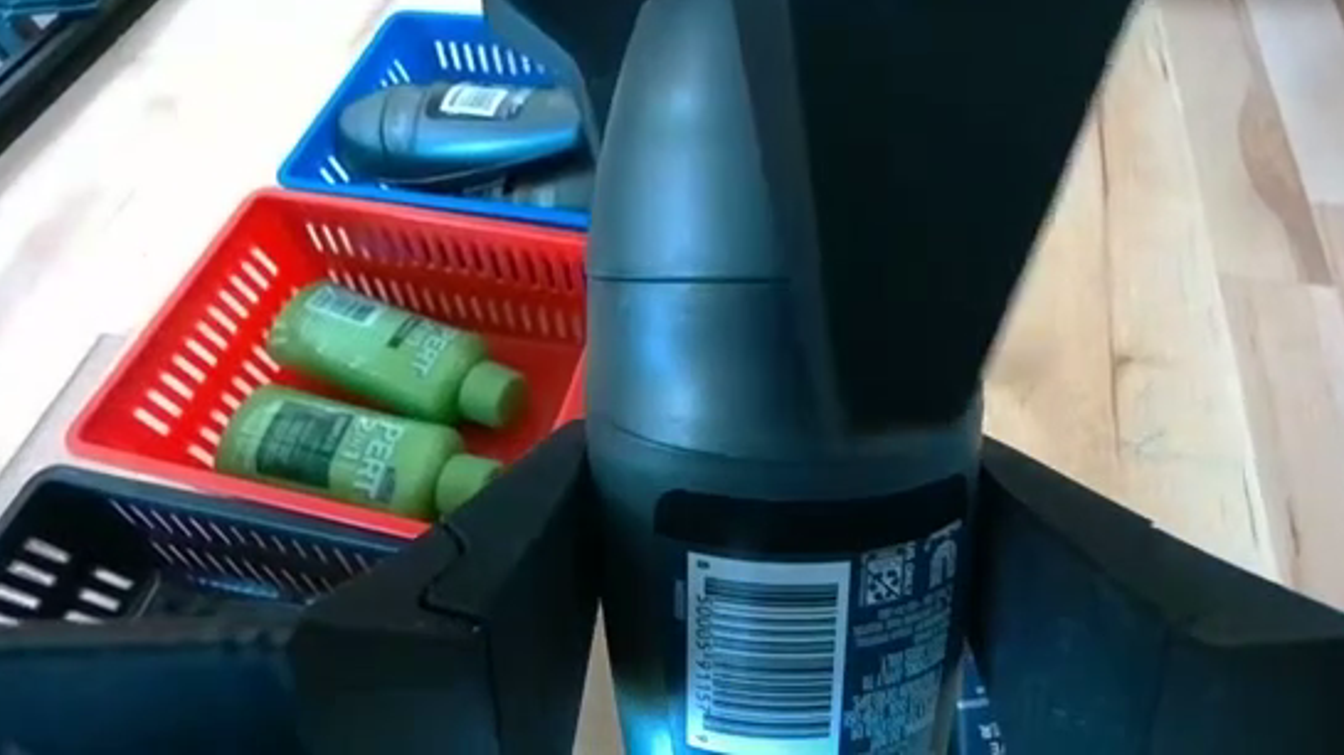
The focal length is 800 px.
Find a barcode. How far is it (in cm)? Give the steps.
Location: (765, 632)
Opposite edges: (688, 652), (843, 657)
Size in pixels = sqrt((843 - 688)^2 + (657 - 652)^2) = 155 px
Physical size ≈ 1.6 cm
Depth = focal length * physical size / size in pixels = 800 * 1.6 / 155 = 8.3 cm
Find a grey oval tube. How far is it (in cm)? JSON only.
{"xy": [765, 336], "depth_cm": 7.6}
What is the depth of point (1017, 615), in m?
0.08
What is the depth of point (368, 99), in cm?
32.2
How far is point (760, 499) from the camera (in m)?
0.08
